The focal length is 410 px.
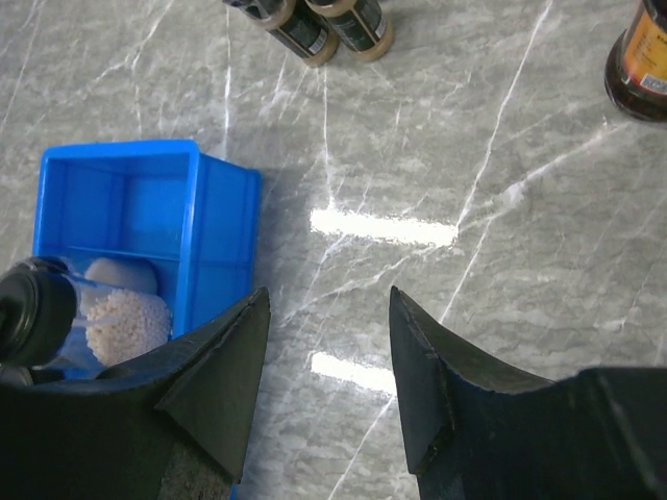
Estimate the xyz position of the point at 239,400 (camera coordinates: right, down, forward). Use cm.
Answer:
(-2.7, 4.0, 10.7)

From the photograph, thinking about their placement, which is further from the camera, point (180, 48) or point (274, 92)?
point (180, 48)

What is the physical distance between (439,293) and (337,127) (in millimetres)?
160

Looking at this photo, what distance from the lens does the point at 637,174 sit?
0.254 m

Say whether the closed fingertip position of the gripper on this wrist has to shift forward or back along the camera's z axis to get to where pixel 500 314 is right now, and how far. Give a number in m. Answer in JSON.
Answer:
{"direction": "forward", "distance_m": 0.135}

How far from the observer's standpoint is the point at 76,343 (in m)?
0.269

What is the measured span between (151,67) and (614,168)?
45.0cm

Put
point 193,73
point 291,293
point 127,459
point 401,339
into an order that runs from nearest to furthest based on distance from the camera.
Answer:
point 127,459, point 401,339, point 291,293, point 193,73

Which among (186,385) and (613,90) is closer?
(186,385)

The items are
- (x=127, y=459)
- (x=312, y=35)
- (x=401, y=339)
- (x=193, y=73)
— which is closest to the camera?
(x=127, y=459)

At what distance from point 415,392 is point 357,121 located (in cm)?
28.0

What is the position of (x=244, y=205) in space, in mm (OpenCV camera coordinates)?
(-83, -36, 352)

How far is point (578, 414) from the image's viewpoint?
0.116 ft

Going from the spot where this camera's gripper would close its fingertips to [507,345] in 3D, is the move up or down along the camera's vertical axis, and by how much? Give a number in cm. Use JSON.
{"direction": "down", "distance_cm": 4.9}

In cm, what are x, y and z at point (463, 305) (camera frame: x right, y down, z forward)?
(8.8, 4.2, 29.5)

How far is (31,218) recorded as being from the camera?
533 millimetres

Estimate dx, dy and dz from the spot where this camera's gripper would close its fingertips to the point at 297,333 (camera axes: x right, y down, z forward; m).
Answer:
(-0.032, 0.055, 0.203)

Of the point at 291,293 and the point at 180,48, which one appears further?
the point at 180,48

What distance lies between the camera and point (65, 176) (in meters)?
0.392

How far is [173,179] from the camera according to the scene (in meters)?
0.415

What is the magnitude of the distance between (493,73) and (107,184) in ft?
1.271

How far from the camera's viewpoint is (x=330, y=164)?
1.136ft

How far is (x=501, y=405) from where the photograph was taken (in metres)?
0.044

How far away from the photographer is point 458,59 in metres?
0.304

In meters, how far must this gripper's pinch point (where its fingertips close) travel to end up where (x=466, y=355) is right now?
0.071

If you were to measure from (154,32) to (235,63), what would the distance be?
0.419 ft

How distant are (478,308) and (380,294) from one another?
0.074 m
